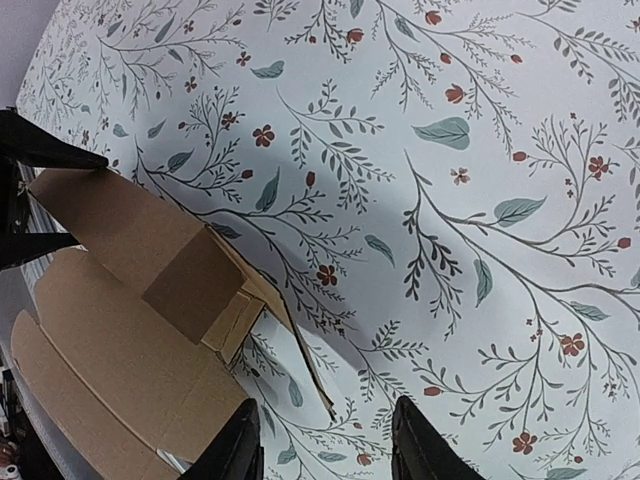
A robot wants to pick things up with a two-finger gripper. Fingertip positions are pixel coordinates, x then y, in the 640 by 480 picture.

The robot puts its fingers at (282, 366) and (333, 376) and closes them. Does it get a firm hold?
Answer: No

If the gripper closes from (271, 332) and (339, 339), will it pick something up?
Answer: Yes

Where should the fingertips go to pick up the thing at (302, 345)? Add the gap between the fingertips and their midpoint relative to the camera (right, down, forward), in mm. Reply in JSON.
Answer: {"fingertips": [[279, 344], [331, 352]], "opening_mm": 39, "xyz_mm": [-12, 74, 219]}

